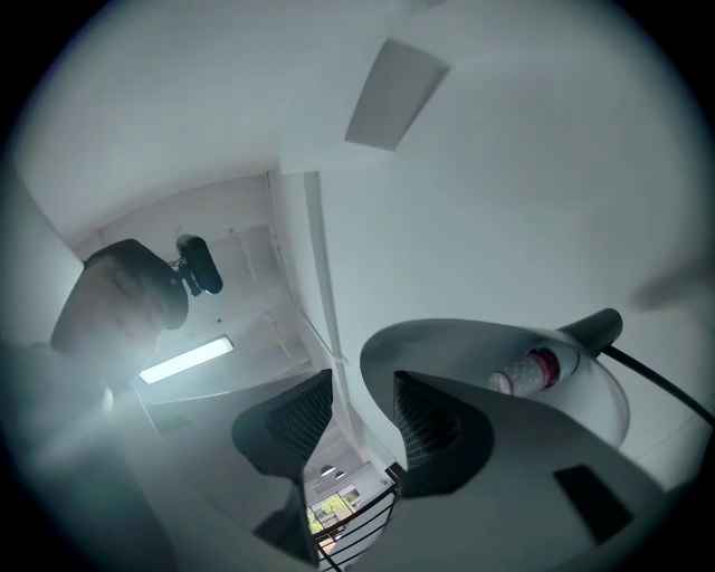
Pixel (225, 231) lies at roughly 113.8 centimeters from the camera.
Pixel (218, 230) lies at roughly 110.0 centimeters from the camera.
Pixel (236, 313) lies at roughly 149.7 centimeters from the camera.
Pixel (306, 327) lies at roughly 167.7 centimeters from the camera.
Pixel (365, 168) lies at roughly 41.7 centimeters from the camera.
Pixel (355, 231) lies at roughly 56.1 centimeters from the camera.
